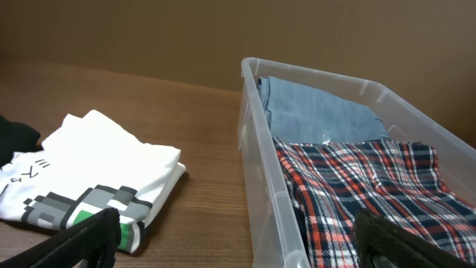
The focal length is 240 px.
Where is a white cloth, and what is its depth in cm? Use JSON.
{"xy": [98, 170], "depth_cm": 27.5}
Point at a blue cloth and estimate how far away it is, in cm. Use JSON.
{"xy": [311, 117], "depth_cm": 37.4}
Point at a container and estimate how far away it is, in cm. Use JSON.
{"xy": [278, 220], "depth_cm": 14.5}
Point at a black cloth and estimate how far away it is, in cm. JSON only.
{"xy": [18, 136], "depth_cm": 29.8}
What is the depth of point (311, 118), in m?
0.372
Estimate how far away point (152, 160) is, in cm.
30.1
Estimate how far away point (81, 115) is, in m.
0.414
